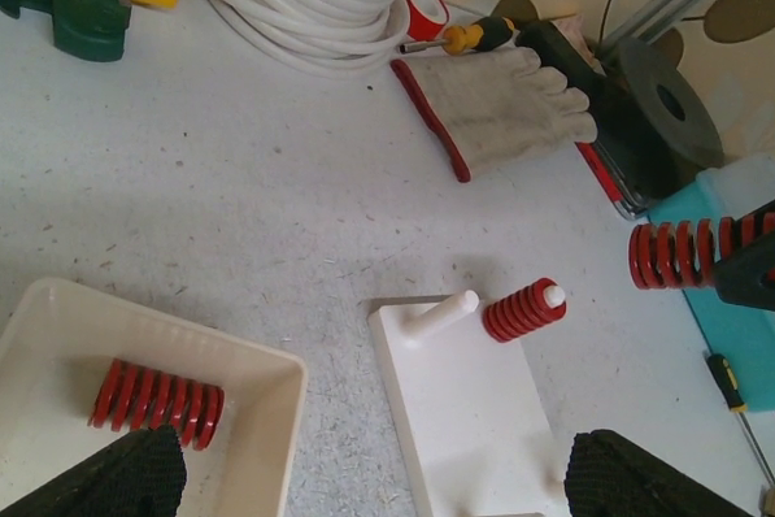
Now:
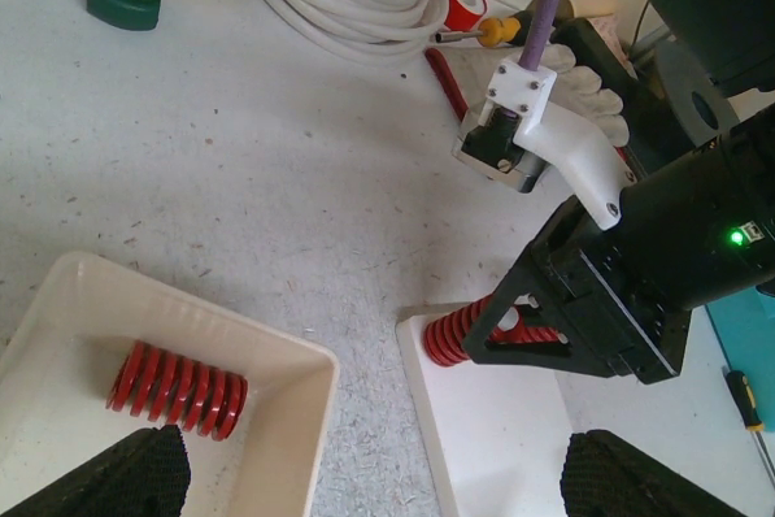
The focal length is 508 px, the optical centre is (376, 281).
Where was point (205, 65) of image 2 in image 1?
[173, 90]
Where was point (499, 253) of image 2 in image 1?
[472, 254]
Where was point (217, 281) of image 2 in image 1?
[193, 297]
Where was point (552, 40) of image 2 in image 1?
[517, 44]
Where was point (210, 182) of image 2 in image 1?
[183, 203]
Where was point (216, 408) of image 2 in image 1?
[194, 419]
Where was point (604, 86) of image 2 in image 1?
[570, 85]
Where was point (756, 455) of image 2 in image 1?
[741, 435]
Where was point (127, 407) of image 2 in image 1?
[108, 423]
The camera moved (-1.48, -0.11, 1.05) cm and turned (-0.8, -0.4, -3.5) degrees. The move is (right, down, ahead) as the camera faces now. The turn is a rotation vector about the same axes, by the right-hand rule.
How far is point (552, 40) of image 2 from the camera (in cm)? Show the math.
Match in image 1: (517, 44)
Lens distortion: small
With the camera's turn undone = (517, 44) rotated by (0.8, 0.4, 3.5) degrees = (536, 44)
Parallax in x = 536 - 552 = -16 px
Pixels from centre = 536 - 376 = 160 px
Depth = (focal length · move right - pixels from centre · move ahead) / parallax = (508 · (-1.48) - 160 · 1.05) / (-16) = (-751.84 - 168) / (-16) = -919.84 / (-16) = 57.5 cm
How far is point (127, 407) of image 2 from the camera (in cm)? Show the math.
Match in image 1: (108, 423)
Lens distortion: small
With the camera's turn undone = (108, 423) rotated by (0.8, 0.4, 3.5) degrees = (106, 399)
Parallax in x = 106 - 127 = -21 px
Pixels from centre = 106 - 376 = -270 px
Depth = (focal length · move right - pixels from centre · move ahead) / parallax = (508 · (-1.48) - (-270) · 1.05) / (-21) = (-751.84 - (-283.5)) / (-21) = -468.34 / (-21) = 22.3 cm
